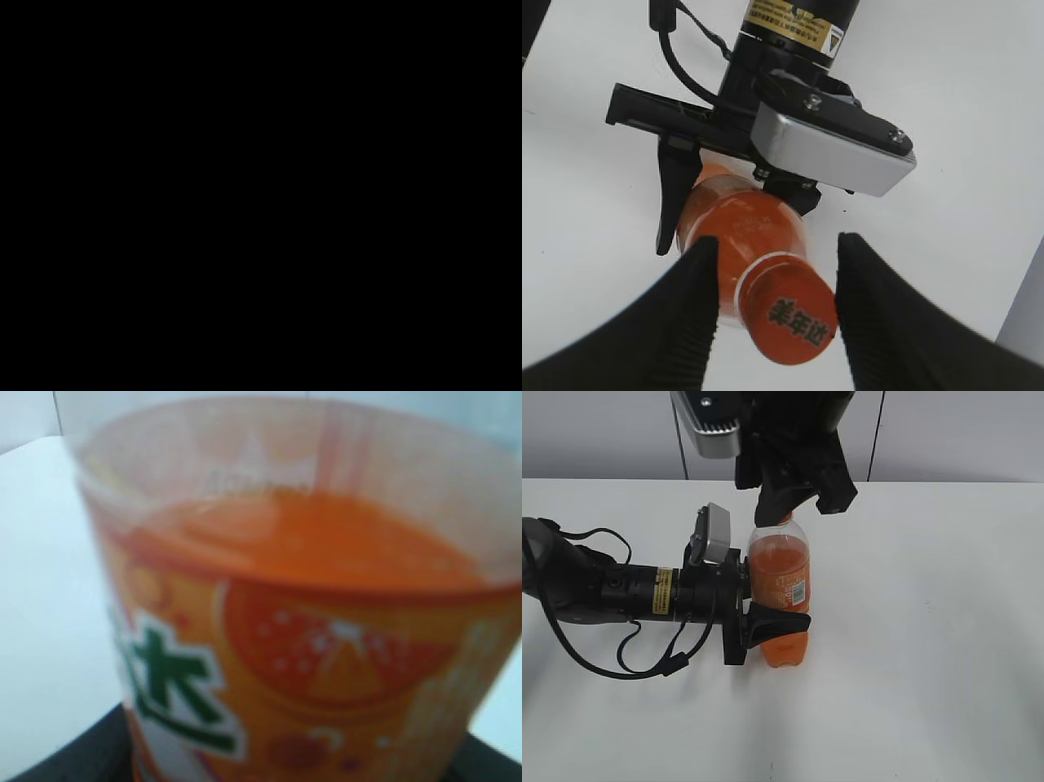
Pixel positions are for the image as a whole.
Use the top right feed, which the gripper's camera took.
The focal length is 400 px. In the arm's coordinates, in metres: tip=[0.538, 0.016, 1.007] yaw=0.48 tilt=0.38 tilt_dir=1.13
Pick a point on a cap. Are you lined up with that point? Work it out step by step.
Cap: at (796, 322)
Where the gripper would land: (769, 250)
Offset right in the image ≈ 0.003 m
Offset up in the image ≈ -0.017 m
Image right, in the arm's axes = (cos(yaw), sin(yaw)) = (cos(0.48), sin(0.48)) = (0.887, 0.462)
Image up, in the arm's axes = (-sin(yaw), cos(yaw)) = (-0.462, 0.887)
Move = offset right × image right + offset up × image up = 0.003 × (0.887, 0.462) + (-0.017) × (-0.462, 0.887) = (0.011, -0.014) m
Target = tip + move = (0.538, 0.016) + (0.011, -0.014) = (0.549, 0.002) m
Length of the move = √(0.011² + (-0.014)²) = 0.018 m
Lined up (within 0.02 m)? 0.018 < 0.02, so yes
